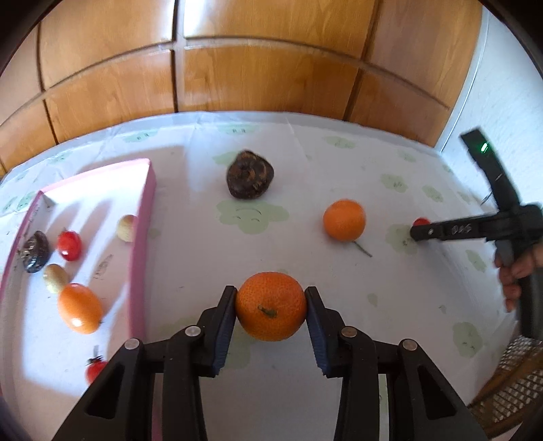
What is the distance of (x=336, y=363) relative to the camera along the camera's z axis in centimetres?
6.2

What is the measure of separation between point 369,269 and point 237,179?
0.513 ft

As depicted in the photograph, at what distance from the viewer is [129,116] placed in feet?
1.08

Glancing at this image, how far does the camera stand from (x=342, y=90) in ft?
1.21

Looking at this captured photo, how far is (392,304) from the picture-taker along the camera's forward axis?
0.525ft

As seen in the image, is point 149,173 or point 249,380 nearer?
point 249,380

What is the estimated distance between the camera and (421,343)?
0.444ft

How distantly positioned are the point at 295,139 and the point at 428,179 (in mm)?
294

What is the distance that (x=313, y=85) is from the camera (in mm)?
358

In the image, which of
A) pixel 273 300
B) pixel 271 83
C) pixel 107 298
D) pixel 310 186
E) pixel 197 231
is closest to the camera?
pixel 273 300

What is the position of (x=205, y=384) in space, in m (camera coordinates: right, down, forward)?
(-0.042, 0.096, 0.105)

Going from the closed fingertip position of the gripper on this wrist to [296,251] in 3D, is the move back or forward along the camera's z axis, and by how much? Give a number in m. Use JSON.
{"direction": "forward", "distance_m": 0.053}

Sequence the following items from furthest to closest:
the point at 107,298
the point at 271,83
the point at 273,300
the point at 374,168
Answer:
the point at 271,83
the point at 374,168
the point at 107,298
the point at 273,300

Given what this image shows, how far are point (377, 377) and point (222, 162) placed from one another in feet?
0.86

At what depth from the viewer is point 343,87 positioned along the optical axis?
14.25 inches

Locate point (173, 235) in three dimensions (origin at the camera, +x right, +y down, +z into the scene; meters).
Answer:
(-0.086, -0.001, 0.174)

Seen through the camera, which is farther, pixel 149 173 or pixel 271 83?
pixel 271 83

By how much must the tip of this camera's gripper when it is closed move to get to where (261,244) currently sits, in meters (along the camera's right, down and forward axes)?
(-0.007, -0.028, 0.053)

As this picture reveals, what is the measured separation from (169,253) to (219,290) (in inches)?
2.14

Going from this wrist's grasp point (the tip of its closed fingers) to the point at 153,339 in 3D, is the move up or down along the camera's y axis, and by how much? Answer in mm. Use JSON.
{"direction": "down", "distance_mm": 38}

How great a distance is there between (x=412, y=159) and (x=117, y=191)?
0.55m

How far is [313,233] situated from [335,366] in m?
0.15

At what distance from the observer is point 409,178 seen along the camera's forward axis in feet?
1.02

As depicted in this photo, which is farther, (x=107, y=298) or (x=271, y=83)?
(x=271, y=83)

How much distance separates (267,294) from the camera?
3.85 inches

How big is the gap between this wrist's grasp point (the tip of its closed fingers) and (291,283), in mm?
29

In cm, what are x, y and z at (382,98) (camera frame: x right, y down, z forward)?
(28.1, -34.3, 38.1)
